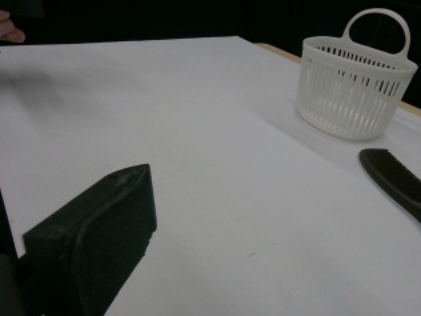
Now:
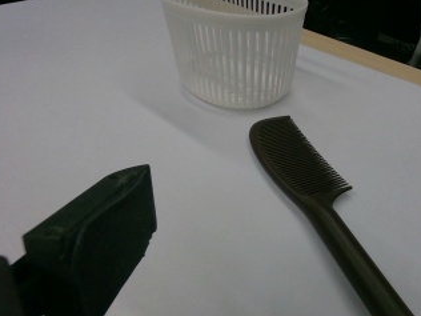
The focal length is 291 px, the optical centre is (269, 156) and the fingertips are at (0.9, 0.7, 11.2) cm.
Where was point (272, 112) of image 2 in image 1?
[372, 145]
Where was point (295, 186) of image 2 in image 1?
[407, 196]
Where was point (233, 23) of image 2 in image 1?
[358, 70]
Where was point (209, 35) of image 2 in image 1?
[335, 78]
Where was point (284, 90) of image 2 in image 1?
[381, 130]
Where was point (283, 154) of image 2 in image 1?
[391, 173]
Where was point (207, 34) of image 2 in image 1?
[333, 77]
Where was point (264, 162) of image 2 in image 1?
[378, 177]
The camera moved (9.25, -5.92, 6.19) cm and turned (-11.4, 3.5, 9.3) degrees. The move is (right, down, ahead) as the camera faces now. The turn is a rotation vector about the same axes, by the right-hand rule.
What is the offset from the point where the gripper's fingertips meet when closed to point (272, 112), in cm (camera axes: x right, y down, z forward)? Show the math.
In image 1: (372, 145)
Lens distortion: small
With the camera's turn undone = (372, 145) rotated by (11.4, -3.5, -9.3) degrees = (348, 71)
Shift in x = 348 − 272 = 76 px
Pixels from centre = 348 − 269 = 79 px
Depth = (focal length × move right − pixels from centre × move ahead) ÷ shift = (291 × 9.25 − 79 × 6.19) ÷ 76 = (2691.75 − 489.01) ÷ 76 = 2202.74 ÷ 76 = 29.0 cm
Right of the camera = (x − centre x) × depth ÷ focal length = (272 − 269) × 29.0 ÷ 291 = 0.3 cm
Down from the camera = (y − centre y) × depth ÷ focal length = (112 − 156) × 29.0 ÷ 291 = -4.4 cm
Offset = (right, down, depth) − fingertips = (0.3, -4.4, 29.0) − (0.9, 0.7, 11.2) = (-0.6, -5.1, 17.8) cm
Is that point where the fingertips would close? no
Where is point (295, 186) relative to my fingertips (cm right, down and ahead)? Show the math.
In image 1: (407, 196)
Lens distortion: small
With the camera's turn undone = (407, 196) rotated by (11.4, -3.5, -9.3) degrees = (386, 117)
Shift in x = 386 − 295 = 91 px
Pixels from centre = 386 − 269 = 117 px
Depth = (focal length × move right − pixels from centre × move ahead) ÷ shift = (291 × 9.25 − 117 × 6.19) ÷ 91 = (2691.75 − 724.23) ÷ 91 = 1967.52 ÷ 91 = 21.6 cm
Right of the camera = (x − centre x) × depth ÷ focal length = (295 − 269) × 21.6 ÷ 291 = 1.9 cm
Down from the camera = (y − centre y) × depth ÷ focal length = (186 − 156) × 21.6 ÷ 291 = 2.2 cm
Offset = (right, down, depth) − fingertips = (1.9, 2.2, 21.6) − (0.9, 0.7, 11.2) = (1.0, 1.5, 10.4) cm
Is that point where the fingertips would close? no
